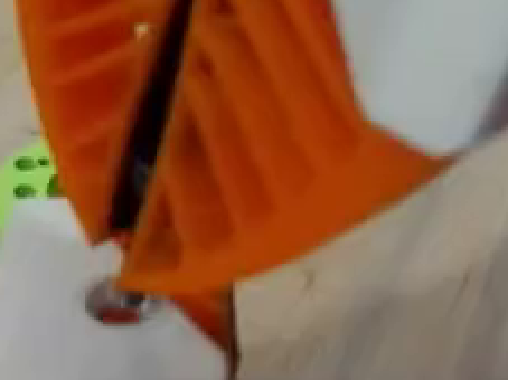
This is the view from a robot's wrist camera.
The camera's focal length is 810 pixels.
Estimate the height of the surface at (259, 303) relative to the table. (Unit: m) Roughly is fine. 0.00
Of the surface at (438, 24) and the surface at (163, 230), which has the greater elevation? surface at (438, 24)
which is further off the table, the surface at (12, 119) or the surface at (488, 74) surface at (488, 74)
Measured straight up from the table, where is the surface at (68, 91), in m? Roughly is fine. 0.21
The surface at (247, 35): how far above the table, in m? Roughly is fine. 0.23
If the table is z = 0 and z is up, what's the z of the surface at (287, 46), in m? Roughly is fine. 0.23
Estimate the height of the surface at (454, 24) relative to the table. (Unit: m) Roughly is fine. 0.25
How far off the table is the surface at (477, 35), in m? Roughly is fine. 0.25
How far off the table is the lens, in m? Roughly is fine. 0.28
